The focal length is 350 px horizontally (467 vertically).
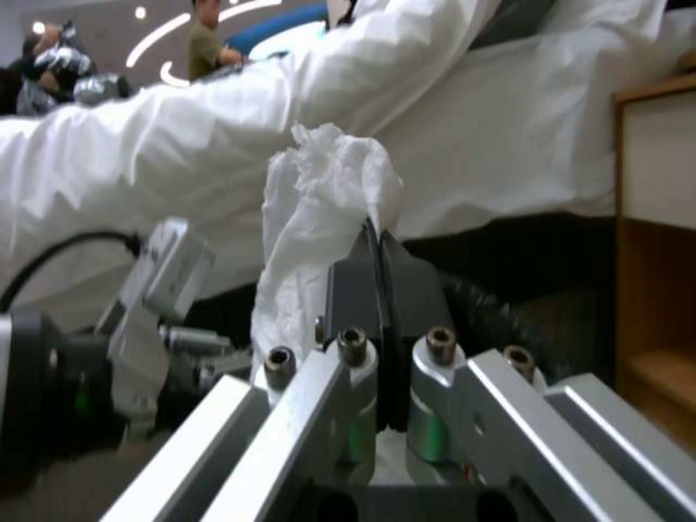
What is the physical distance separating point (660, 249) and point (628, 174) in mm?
130

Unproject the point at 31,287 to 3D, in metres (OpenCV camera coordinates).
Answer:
(-0.382, 0.026, 0.424)

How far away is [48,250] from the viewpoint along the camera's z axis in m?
0.408

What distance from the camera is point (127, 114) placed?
439mm

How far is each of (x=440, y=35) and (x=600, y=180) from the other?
1.150 feet

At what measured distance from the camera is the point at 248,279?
523 millimetres

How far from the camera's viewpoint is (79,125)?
1.437ft

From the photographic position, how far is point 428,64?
516 mm

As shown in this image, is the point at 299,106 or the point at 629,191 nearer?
the point at 299,106

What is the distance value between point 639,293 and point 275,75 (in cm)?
70.0

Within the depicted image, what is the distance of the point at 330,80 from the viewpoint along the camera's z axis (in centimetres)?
47.7

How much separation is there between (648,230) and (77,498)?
1.013 m

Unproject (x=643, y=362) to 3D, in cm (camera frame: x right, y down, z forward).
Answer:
(56.0, 14.8, 67.1)

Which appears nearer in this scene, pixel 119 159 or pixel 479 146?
pixel 119 159

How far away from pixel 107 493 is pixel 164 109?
1.478 feet

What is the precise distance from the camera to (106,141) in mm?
428

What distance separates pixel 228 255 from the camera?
509 millimetres

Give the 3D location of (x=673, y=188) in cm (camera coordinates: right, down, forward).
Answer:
(49.4, -7.9, 53.8)

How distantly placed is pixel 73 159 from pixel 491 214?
0.583 meters

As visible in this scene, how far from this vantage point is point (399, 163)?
0.550 metres
